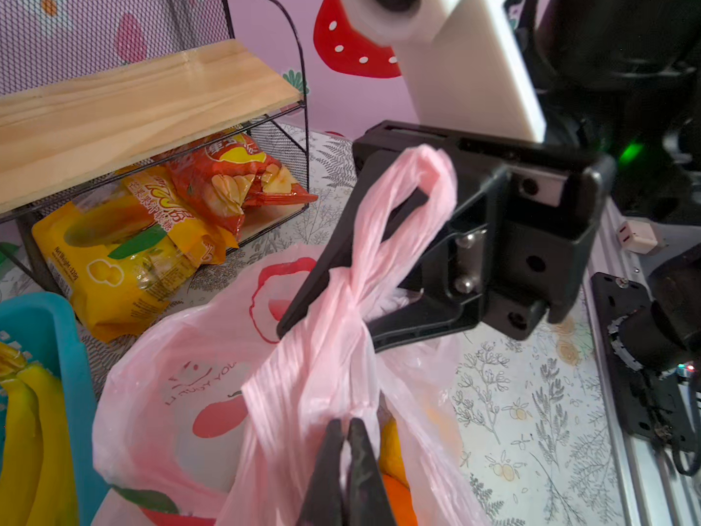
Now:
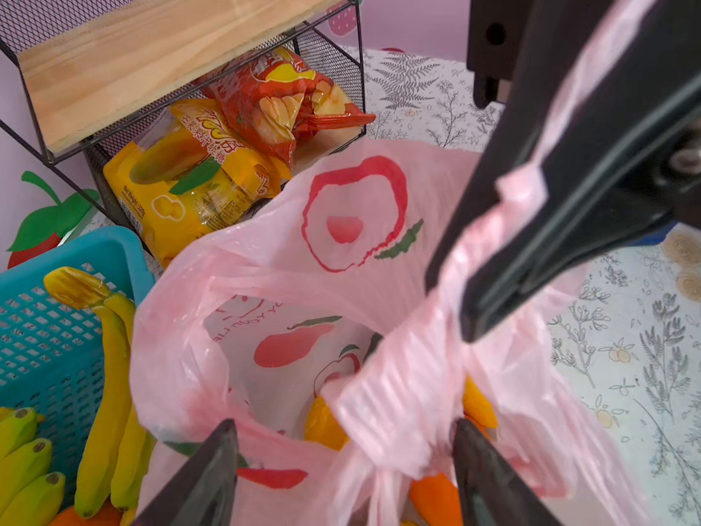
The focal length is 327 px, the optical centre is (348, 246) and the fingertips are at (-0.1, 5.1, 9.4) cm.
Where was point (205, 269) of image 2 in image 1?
[165, 344]
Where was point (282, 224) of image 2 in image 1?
[234, 307]
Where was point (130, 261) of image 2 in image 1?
[60, 331]
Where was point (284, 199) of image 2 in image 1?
[236, 285]
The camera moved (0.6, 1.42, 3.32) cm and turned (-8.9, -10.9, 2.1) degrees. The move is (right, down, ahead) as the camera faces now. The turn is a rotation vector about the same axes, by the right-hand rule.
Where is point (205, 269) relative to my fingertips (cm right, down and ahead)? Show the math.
Match in image 1: (165, 344)
Lens distortion: small
Without the rotation = (165, 344) rotated by (8.9, 10.9, -2.1) degrees = (246, 290)
Parallax in x = 246 − 205 = 41 px
Pixels from centre = 246 − 348 = -102 px
Depth = (focal length × move right − pixels from centre × move ahead) / parallax = (327 × 0.6 − (-102) × 3.32) / 41 = (196.2 − (-338.64)) / 41 = 534.84 / 41 = 13.0 cm
Right of the camera = (x − centre x) × depth / focal length = (205 − 348) × 13.0 / 327 = -5.7 cm
Down from the camera = (y − centre y) × depth / focal length = (269 − 246) × 13.0 / 327 = 0.9 cm
From the fingertips = (right, down, depth) − fingertips = (-5.7, 0.9, 13.0) − (-0.1, 5.1, 9.4) = (-5.6, -4.2, 3.6) cm
Between the fingers? no
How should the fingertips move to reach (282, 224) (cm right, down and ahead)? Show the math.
Match in image 1: (234, 307)
Lens distortion: small, but non-square pixels can throw off triangulation
Depth by eye ≈ 13.7 cm
Right of the camera = (x − centre x) × depth / focal length = (282 − 348) × 13.7 / 327 = -2.8 cm
Down from the camera = (y − centre y) × depth / focal length = (224 − 246) × 13.7 / 327 = -0.9 cm
From the fingertips = (right, down, depth) − fingertips = (-2.8, -0.9, 13.7) − (-0.1, 5.1, 9.4) = (-2.7, -6.0, 4.3) cm
Between the fingers? no
